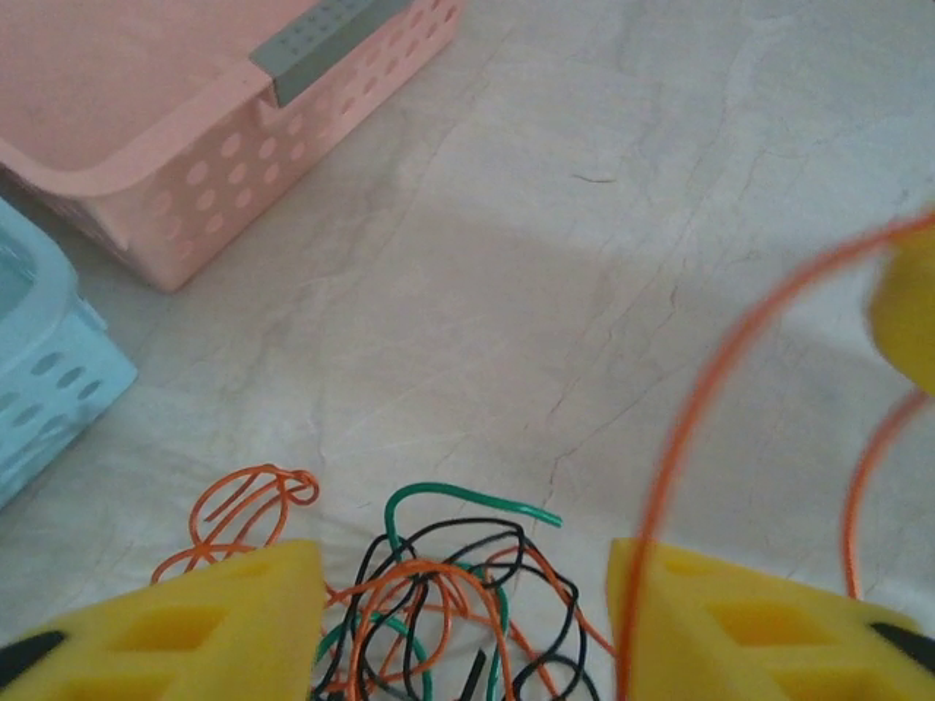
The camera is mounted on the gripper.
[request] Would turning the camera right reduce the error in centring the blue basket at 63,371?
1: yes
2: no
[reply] 2
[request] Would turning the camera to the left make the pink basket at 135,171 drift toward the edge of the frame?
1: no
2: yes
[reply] 1
